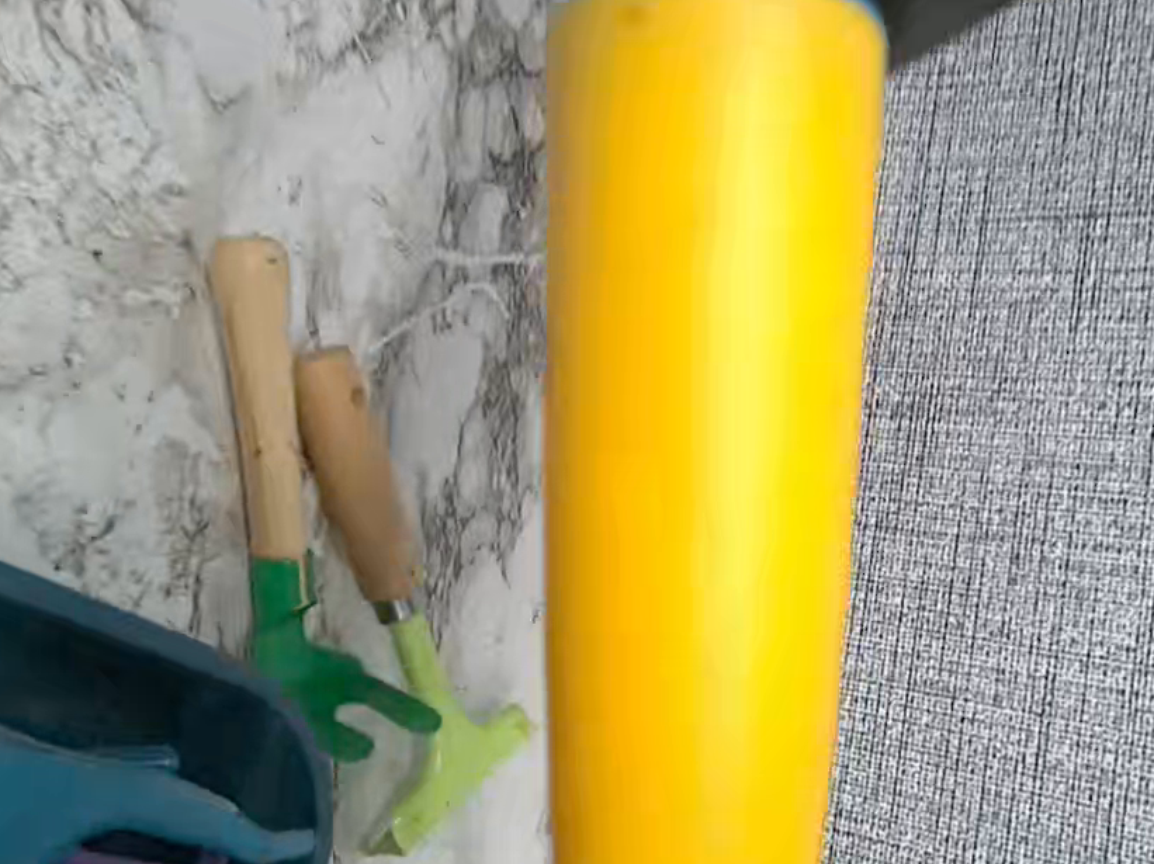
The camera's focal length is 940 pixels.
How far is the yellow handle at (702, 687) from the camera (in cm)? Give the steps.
Actual span: about 2.0 cm
Edge pixels: (548, 686), (840, 689)
Apparent span = sqrt((840 - 548)^2 + (689 - 686)^2) = 292 px
Distance = focal length * actual span / apparent span = 940 * 2.0 / 292 = 6.4 cm
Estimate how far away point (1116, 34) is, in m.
0.638
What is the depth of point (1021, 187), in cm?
65.1
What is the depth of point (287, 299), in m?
0.284
